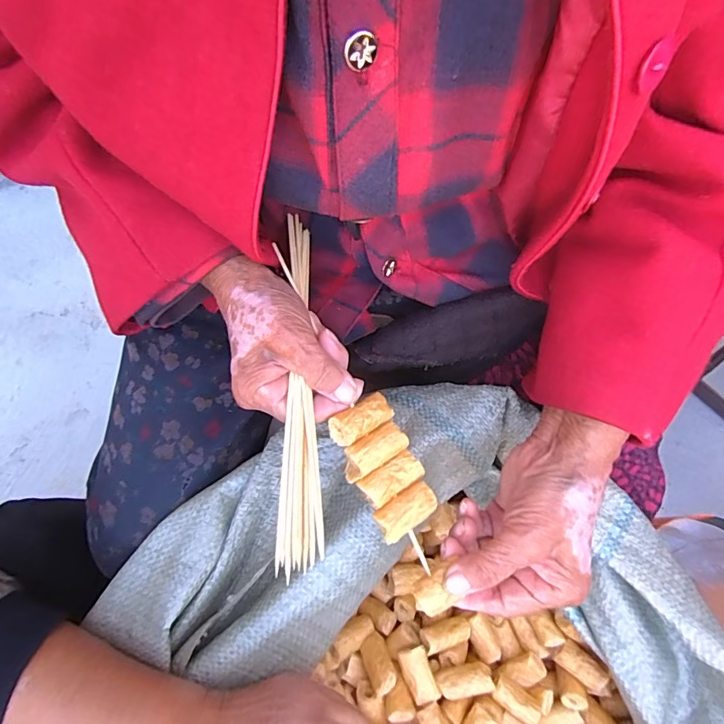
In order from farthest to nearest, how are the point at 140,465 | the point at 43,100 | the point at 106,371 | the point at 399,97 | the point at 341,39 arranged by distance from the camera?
the point at 106,371
the point at 140,465
the point at 43,100
the point at 399,97
the point at 341,39

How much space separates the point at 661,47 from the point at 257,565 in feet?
1.176

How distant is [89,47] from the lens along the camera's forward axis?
0.208m

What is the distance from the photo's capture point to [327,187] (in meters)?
0.248

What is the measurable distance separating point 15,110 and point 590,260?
364 mm

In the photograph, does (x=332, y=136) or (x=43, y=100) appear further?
(x=43, y=100)

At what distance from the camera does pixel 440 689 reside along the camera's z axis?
1.164 ft

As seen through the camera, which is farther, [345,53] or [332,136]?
[332,136]

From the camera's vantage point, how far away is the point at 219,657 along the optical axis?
30.6cm

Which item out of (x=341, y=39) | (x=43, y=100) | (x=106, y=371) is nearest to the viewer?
(x=341, y=39)

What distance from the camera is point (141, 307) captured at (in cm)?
29.8

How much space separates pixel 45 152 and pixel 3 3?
3.23 inches

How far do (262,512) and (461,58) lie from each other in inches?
11.85

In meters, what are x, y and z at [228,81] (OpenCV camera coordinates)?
(-0.059, -0.125, 0.207)

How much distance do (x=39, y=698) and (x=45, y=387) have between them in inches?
27.74

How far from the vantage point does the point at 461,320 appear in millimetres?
375

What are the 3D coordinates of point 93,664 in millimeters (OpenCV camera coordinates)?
(-159, 179, 270)

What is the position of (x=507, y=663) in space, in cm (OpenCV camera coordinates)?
(11.8, 24.5, 38.2)

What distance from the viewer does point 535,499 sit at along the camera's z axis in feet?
0.863

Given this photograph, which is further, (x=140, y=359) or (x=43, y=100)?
(x=140, y=359)

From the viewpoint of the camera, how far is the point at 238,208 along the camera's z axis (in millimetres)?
244

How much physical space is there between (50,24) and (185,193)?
0.085 metres

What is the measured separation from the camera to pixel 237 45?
195 millimetres
